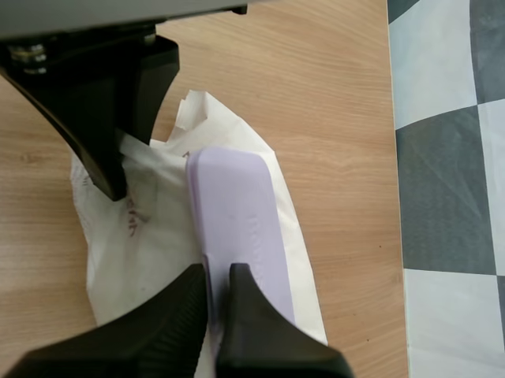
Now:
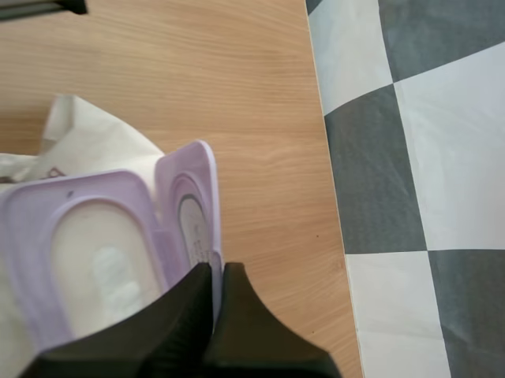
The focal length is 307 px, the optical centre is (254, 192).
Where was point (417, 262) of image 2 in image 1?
[483, 286]
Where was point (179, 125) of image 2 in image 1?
[270, 124]
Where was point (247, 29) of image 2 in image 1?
[335, 40]
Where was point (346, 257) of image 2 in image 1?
[404, 271]
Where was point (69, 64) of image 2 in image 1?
[186, 58]
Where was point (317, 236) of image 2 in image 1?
[380, 247]
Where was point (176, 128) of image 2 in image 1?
[268, 127]
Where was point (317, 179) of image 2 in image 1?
[384, 191]
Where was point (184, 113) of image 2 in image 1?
[275, 114]
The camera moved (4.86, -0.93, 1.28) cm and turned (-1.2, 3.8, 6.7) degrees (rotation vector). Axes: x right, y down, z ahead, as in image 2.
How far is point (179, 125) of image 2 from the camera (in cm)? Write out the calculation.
Same point in image 1: (270, 124)
Lens distortion: small
Corrected for the turn = (270, 124) rotated by (1.2, -3.8, -6.7) degrees = (241, 117)
Parallax in x = 241 - 179 = 62 px
Pixels from centre = 241 - 254 = -13 px
Depth = (focal length * move right - pixels from centre * move ahead) / parallax = (307 * 4.86 - (-13) * 1.28) / 62 = (1492.02 - (-16.64)) / 62 = 1508.66 / 62 = 24.3 cm
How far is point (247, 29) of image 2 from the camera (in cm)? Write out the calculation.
Same point in image 1: (335, 40)
Lens distortion: small
Corrected for the turn = (335, 40) rotated by (1.2, -3.8, -6.7) degrees = (296, 27)
Parallax in x = 296 - 247 = 49 px
Pixels from centre = 296 - 254 = 42 px
Depth = (focal length * move right - pixels from centre * move ahead) / parallax = (307 * 4.86 - 42 * 1.28) / 49 = (1492.02 - 53.76) / 49 = 1438.26 / 49 = 29.4 cm
